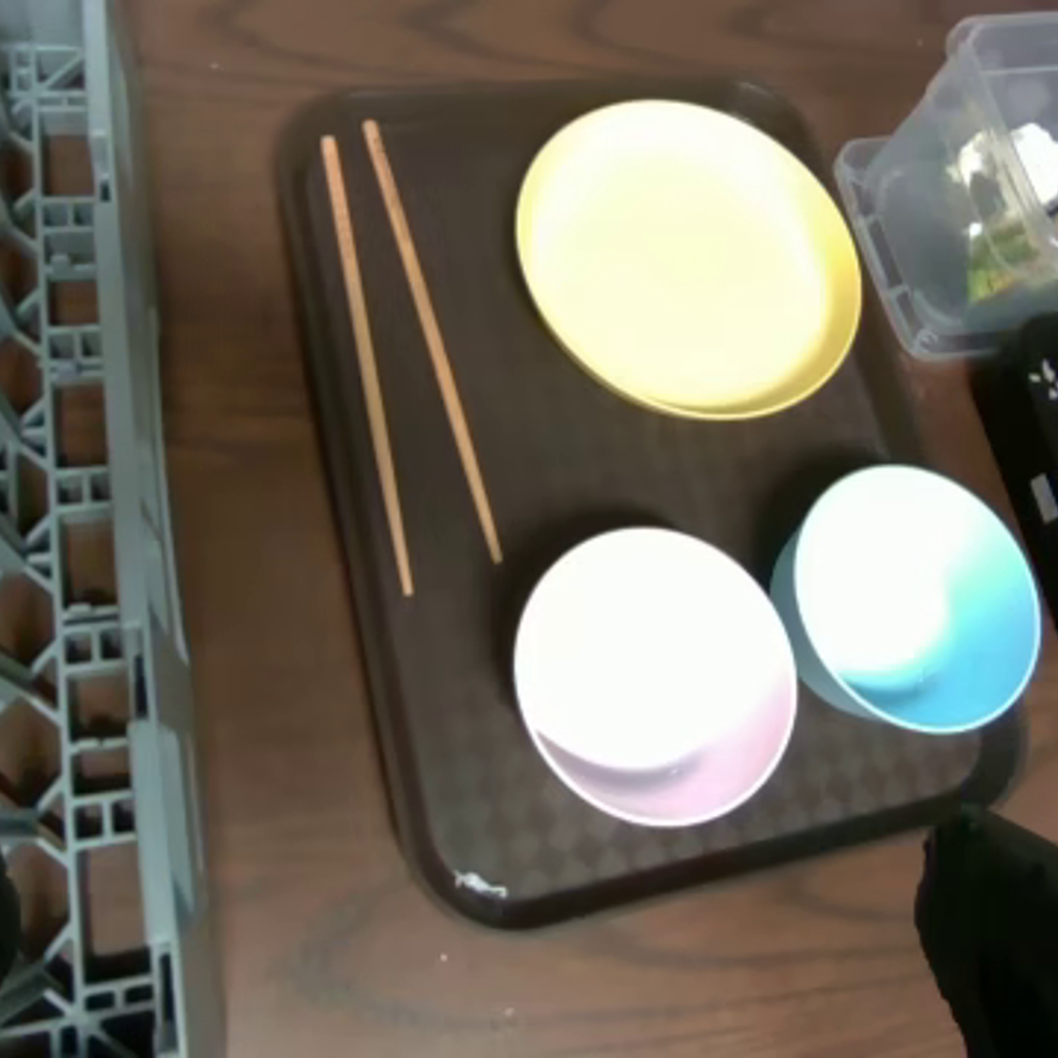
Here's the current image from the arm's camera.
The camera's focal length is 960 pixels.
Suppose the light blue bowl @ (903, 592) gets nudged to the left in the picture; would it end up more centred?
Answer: yes
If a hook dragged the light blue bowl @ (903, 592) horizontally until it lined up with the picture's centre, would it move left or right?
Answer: left
